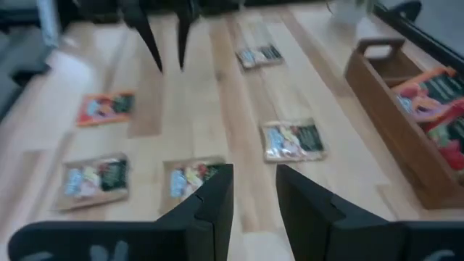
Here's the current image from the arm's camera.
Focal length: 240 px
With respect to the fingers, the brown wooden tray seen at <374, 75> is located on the right.
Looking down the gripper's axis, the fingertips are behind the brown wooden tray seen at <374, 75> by 0.23 metres.
